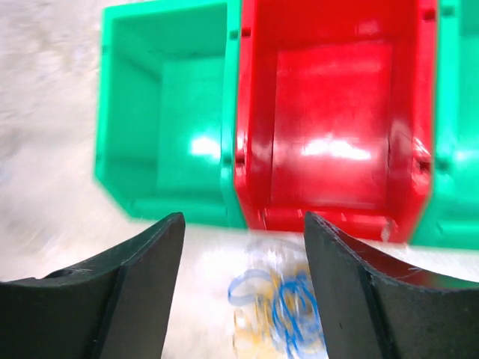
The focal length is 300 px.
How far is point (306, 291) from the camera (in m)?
0.265
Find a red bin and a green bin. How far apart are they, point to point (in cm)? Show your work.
Red bin: pixel (334, 93), depth ≈ 25.9 cm
Green bin: pixel (170, 51), depth ≈ 28.8 cm
Gap across the image ≈ 16.1 cm
Depth gap = 28.8 - 25.9 = 2.9 cm
Straight-line distance = sqrt(gap across the image^2 + depth gap^2) = sqrt(16.1^2 + 2.9^2) = 16.4 cm
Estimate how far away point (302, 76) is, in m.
0.266
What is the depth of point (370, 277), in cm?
7.1
